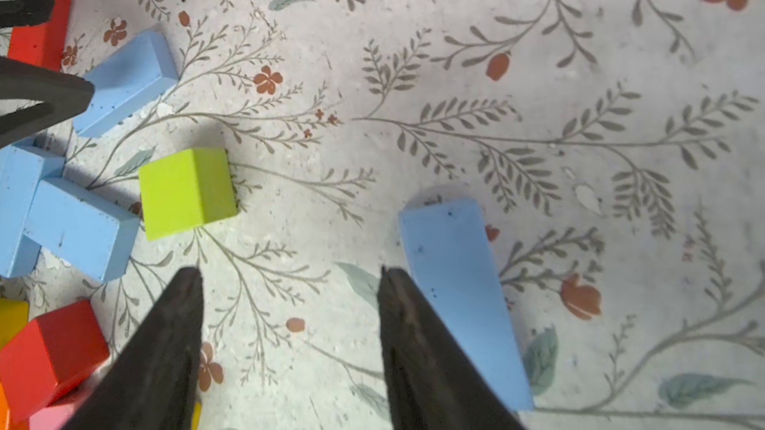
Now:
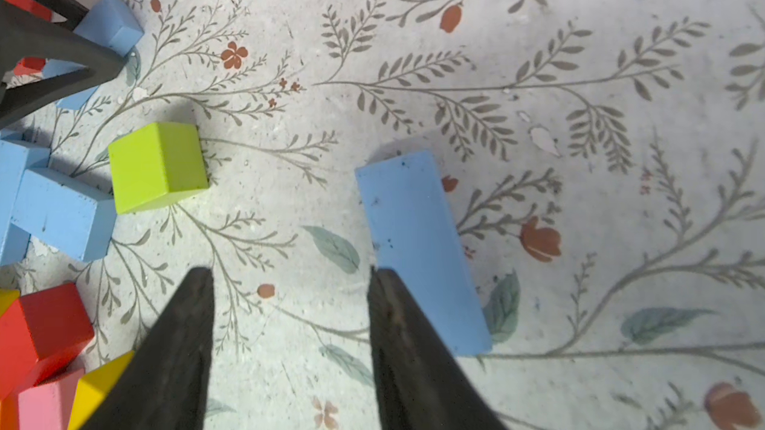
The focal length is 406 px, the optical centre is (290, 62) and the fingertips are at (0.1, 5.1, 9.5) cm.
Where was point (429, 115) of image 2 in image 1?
[472, 162]
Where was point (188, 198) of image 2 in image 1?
[214, 222]
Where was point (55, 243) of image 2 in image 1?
[70, 257]
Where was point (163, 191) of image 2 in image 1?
[199, 221]
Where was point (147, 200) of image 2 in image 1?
[180, 228]
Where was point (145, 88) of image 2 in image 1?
[170, 105]
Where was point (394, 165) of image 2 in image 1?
[439, 214]
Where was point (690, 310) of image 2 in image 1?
[727, 379]
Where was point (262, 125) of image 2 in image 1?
[296, 156]
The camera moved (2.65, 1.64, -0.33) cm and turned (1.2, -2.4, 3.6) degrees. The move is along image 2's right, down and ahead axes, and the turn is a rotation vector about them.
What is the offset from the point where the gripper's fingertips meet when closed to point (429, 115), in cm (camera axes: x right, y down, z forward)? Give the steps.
In image 1: (472, 162)
Lens distortion: small
Without the rotation = (472, 162) rotated by (-1.2, 2.4, -3.6) degrees = (500, 161)
Disparity in x = 500 − 429 = 71 px
Pixels from centre = 500 − 290 = 210 px
Depth = (focal length × move right − pixels from centre × move ahead) ÷ disparity = (406 × 2.65 − 210 × (-0.33)) ÷ 71 = (1075.9 − (-69.3)) ÷ 71 = 1145.2 ÷ 71 = 16.1 cm
Right of the camera = (x − centre x) × depth ÷ focal length = (429 − 290) × 16.1 ÷ 406 = 5.5 cm
Down from the camera = (y − centre y) × depth ÷ focal length = (115 − 62) × 16.1 ÷ 406 = 2.1 cm
Offset = (right, down, depth) − fingertips = (5.5, 2.1, 16.1) − (0.1, 5.1, 9.5) = (5.4, -3.0, 6.6) cm
Between the fingers? no
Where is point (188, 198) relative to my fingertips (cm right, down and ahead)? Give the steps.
In image 1: (214, 222)
Lens distortion: small
Without the rotation = (214, 222) rotated by (-1.2, 2.4, -3.6) degrees = (241, 235)
Disparity in x = 241 − 188 = 53 px
Pixels from centre = 241 − 290 = -49 px
Depth = (focal length × move right − pixels from centre × move ahead) ÷ disparity = (406 × 2.65 − (-49) × (-0.33)) ÷ 53 = (1075.9 − 16.17) ÷ 53 = 1059.73 ÷ 53 = 20.0 cm
Right of the camera ≈ -5.1 cm
Down from the camera ≈ 6.2 cm
Offset = (right, down, depth) − fingertips = (-5.1, 6.2, 20.0) − (0.1, 5.1, 9.5) = (-5.2, 1.1, 10.5) cm
Between the fingers? no
